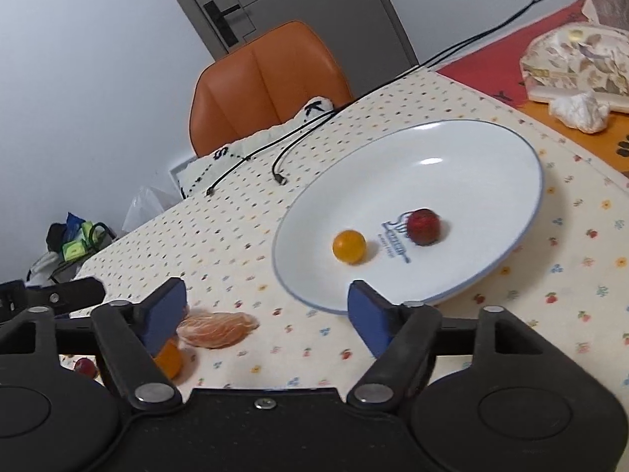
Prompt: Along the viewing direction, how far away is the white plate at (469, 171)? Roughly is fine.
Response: The white plate at (469, 171) sits about 27 centimeters away.

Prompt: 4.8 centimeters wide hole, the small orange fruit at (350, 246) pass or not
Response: yes

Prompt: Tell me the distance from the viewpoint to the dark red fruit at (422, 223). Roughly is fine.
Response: Depth: 24 centimeters.

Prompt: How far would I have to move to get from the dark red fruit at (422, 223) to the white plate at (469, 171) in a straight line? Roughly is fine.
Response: That's roughly 7 centimeters.

